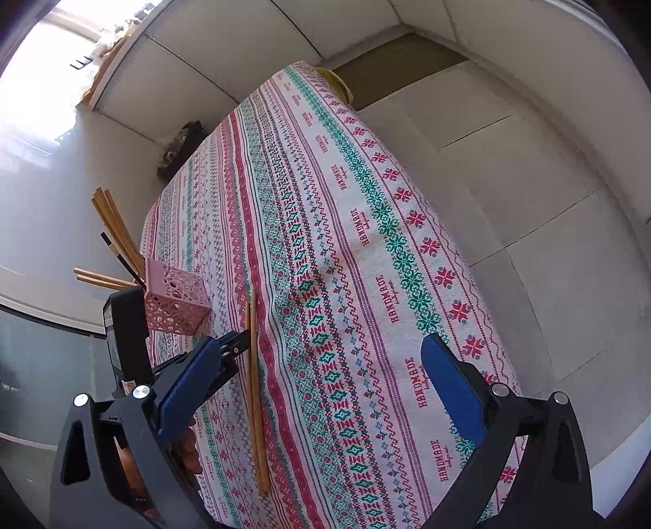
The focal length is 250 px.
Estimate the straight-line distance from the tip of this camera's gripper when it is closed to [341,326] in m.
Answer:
0.086

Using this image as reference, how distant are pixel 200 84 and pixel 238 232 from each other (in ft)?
2.918

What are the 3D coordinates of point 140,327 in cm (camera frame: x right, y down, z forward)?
(-13.3, 4.3, 14.7)

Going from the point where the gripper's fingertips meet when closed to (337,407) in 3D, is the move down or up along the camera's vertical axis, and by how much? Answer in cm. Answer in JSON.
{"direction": "down", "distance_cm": 8.3}

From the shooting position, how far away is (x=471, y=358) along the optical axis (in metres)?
0.148

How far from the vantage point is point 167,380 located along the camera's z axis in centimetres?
7.1

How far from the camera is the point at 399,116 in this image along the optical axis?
24.57 inches

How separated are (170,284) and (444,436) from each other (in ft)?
1.132

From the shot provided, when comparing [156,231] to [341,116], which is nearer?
[341,116]

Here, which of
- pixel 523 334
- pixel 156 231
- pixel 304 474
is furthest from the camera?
pixel 156 231

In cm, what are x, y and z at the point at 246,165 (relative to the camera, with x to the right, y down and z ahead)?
(-12.3, -17.2, 37.5)

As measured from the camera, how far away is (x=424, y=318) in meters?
0.176

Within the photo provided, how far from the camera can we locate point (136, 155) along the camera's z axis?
0.768m

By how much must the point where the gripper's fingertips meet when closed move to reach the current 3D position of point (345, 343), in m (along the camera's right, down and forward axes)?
(0.020, 0.027, 0.079)

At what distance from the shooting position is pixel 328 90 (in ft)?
1.110

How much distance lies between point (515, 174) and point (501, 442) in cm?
60.5

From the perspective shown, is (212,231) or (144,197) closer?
(212,231)

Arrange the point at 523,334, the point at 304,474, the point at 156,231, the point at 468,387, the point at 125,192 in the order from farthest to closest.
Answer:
the point at 125,192, the point at 156,231, the point at 523,334, the point at 304,474, the point at 468,387

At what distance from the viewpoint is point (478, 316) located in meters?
0.156

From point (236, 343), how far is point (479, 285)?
443 mm

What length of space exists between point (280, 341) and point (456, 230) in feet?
1.412

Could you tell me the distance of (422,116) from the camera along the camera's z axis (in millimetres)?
581

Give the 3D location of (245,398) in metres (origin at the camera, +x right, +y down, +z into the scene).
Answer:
(-0.086, 0.147, 0.252)

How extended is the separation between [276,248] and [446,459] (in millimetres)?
270

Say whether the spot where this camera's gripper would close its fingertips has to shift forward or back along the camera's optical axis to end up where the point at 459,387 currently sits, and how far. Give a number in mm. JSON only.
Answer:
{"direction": "back", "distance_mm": 58}

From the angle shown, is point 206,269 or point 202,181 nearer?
point 206,269

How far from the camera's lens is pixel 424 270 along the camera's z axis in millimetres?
185
